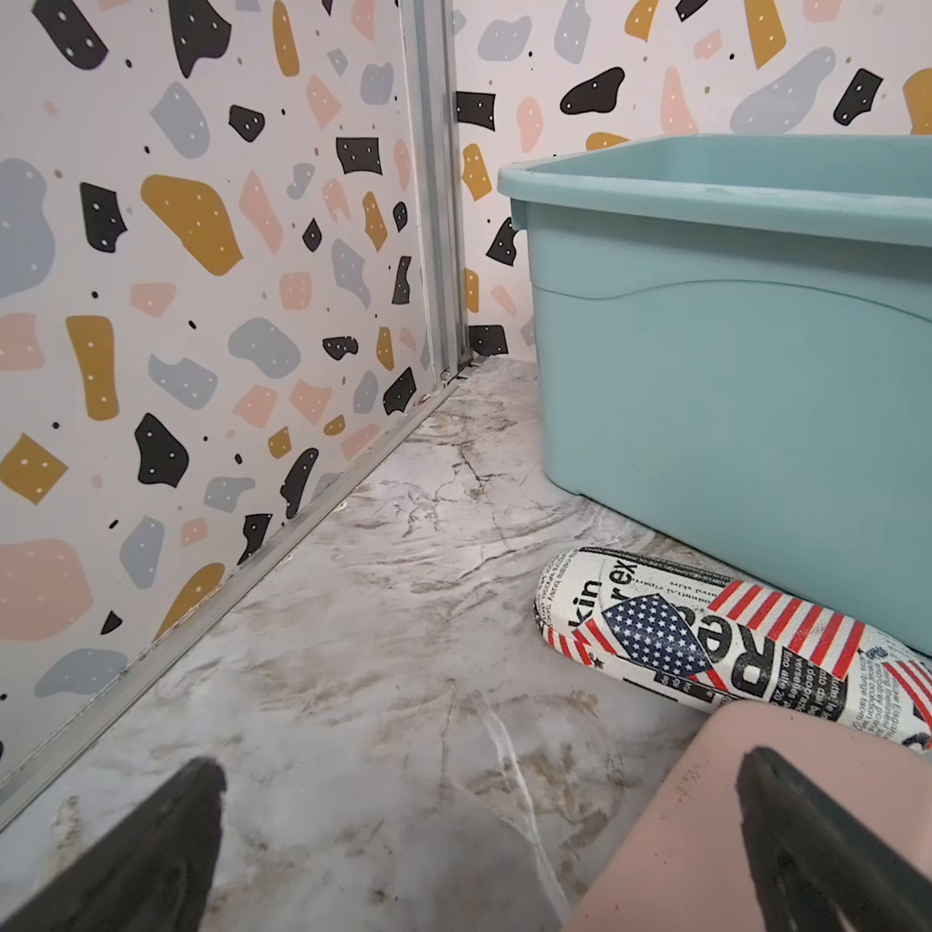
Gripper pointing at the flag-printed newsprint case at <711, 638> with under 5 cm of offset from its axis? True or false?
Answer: False
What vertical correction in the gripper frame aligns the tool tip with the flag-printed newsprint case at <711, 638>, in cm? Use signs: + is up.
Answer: -5.5
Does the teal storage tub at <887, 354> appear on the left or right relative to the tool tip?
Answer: right
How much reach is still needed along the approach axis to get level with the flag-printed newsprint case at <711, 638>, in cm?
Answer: 9.5
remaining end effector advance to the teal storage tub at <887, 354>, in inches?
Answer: 4.8
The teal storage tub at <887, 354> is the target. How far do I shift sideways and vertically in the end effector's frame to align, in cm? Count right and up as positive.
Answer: [14.5, 4.3]
